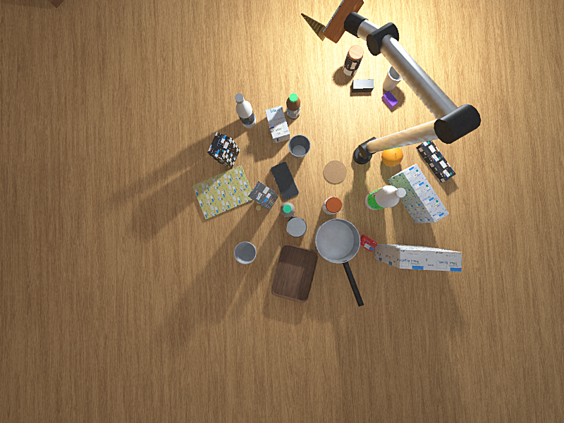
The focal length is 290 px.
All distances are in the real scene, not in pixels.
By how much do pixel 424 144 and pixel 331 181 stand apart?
396 millimetres

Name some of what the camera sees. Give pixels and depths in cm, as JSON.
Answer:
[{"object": "bottle", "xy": [244, 111], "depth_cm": 108.6}, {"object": "box", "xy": [264, 195], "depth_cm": 102.2}, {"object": "jar", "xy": [332, 205], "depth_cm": 110.1}]

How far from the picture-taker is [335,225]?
1.205 meters

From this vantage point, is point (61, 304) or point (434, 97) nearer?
point (434, 97)

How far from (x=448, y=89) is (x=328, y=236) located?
0.792 m

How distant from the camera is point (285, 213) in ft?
3.561

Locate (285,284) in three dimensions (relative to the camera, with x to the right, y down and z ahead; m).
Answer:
(0.016, 0.300, 1.202)

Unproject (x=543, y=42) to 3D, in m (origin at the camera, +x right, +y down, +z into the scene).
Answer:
(1.084, -0.700, 1.213)

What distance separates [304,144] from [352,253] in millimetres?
479

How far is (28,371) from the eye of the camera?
1.229 m

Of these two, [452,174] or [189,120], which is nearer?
[452,174]

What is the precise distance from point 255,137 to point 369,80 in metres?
0.522

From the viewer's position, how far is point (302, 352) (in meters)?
1.189

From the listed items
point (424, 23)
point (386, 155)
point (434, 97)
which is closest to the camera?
point (434, 97)

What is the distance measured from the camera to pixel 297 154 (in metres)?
1.226

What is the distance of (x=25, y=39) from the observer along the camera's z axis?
1.303m

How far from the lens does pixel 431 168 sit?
120.0 cm

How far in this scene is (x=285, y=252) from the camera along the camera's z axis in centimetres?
120.9
